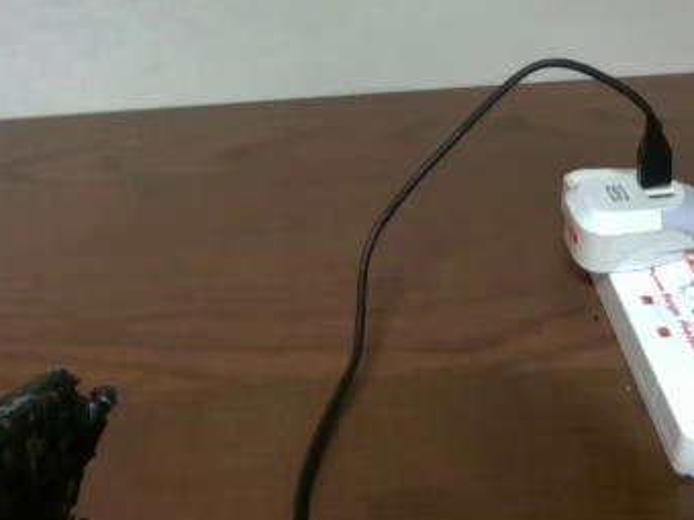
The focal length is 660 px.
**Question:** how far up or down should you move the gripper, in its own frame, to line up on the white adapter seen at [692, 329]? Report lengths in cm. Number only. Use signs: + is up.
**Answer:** -12

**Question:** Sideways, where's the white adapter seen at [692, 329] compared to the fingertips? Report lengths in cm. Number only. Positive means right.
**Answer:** 14

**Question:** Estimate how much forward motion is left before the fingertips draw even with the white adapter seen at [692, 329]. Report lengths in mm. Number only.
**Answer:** 178

